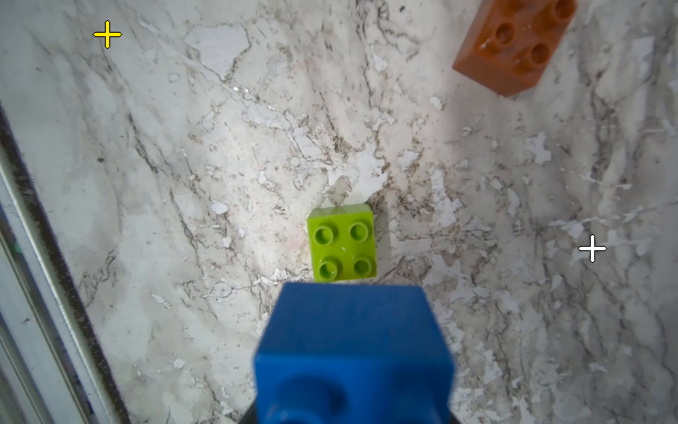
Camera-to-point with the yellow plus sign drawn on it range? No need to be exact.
5 in
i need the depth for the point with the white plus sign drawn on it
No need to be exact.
5 in
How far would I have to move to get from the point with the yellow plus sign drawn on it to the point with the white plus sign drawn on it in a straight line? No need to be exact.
11 in
